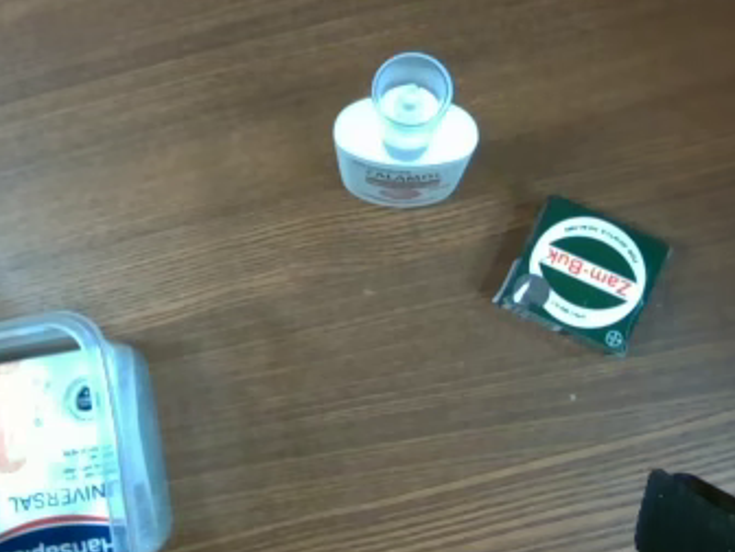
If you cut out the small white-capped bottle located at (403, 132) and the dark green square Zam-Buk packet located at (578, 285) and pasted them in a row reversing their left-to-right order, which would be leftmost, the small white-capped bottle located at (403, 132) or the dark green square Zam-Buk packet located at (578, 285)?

the dark green square Zam-Buk packet

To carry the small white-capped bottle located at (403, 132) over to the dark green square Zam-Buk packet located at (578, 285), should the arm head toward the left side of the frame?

no

